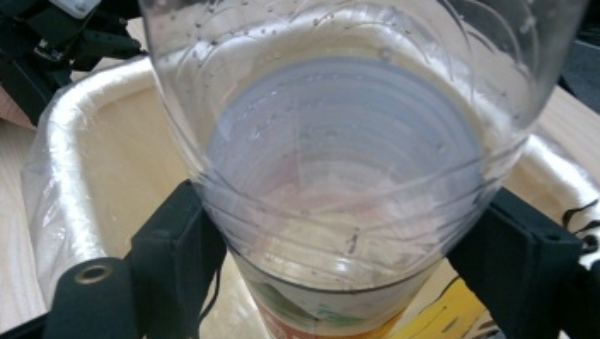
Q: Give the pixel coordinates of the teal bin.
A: I don't see the teal bin anywhere in the frame.
Q: How far away does the bin seen at (77,172) sit from the point where this was shot (metres)?
A: It's roughly 0.118m from the lens.
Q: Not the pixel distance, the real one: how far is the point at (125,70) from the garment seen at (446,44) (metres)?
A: The camera can't see the garment from here.
